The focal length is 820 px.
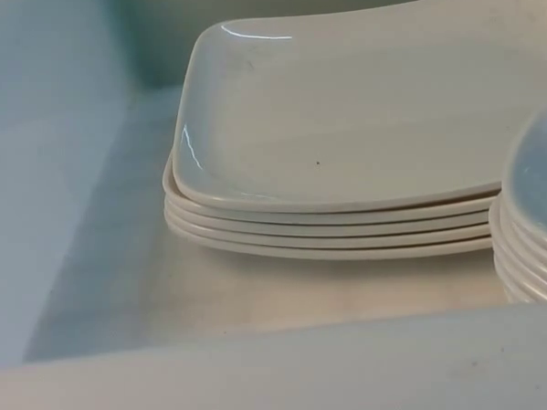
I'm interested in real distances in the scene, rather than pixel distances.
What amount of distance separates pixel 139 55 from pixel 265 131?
0.573 ft

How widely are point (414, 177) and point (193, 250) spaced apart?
0.386 feet

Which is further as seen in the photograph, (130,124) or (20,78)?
(130,124)

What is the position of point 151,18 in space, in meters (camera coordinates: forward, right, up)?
(0.576, -0.081, 0.126)

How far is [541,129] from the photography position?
29.7 centimetres

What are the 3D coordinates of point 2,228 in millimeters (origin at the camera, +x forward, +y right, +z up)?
(382, -117, -10)

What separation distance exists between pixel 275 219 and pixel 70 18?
8.17 inches

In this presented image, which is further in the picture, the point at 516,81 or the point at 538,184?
the point at 516,81

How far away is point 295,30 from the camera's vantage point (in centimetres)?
53.2

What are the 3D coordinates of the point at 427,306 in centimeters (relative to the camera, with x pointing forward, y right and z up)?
(35.6, 6.7, -4.5)

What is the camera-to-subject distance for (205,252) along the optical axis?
419 millimetres

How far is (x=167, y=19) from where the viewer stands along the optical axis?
1.888 ft

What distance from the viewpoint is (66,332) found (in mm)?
384

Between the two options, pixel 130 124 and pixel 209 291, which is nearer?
pixel 209 291

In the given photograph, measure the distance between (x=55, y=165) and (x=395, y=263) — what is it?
0.185 metres

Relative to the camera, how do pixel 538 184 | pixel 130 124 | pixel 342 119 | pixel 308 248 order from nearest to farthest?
pixel 538 184, pixel 308 248, pixel 342 119, pixel 130 124

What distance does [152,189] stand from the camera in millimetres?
480

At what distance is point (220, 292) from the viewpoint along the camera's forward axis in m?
0.390

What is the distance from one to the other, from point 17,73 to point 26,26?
0.099 feet

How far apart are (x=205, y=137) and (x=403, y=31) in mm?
161

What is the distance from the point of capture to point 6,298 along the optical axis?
1.235 feet

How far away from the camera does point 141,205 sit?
0.468m

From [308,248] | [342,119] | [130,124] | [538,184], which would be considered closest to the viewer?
[538,184]
